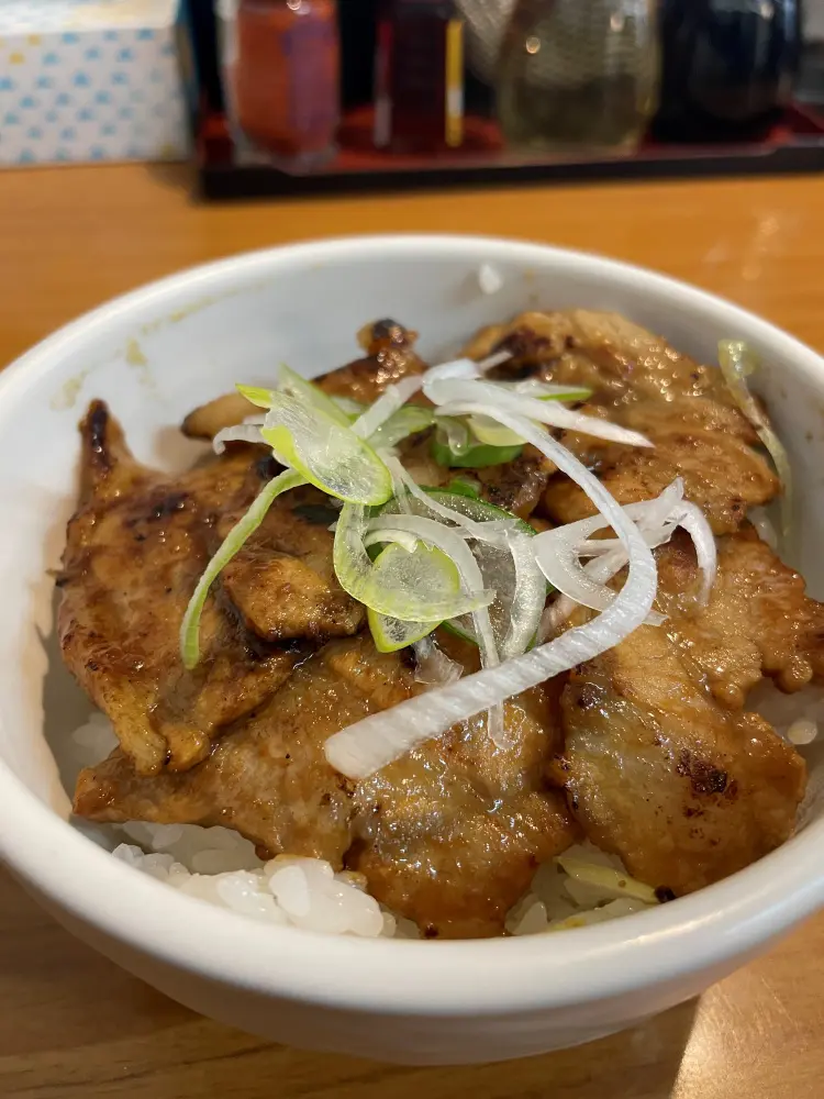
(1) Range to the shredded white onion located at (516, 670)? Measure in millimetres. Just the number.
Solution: 163
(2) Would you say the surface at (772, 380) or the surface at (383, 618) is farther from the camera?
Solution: surface at (772, 380)
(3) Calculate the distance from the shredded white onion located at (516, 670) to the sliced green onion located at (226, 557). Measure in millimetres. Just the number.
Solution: 44
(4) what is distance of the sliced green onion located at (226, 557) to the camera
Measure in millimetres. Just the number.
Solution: 176
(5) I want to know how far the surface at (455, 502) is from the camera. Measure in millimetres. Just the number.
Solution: 180
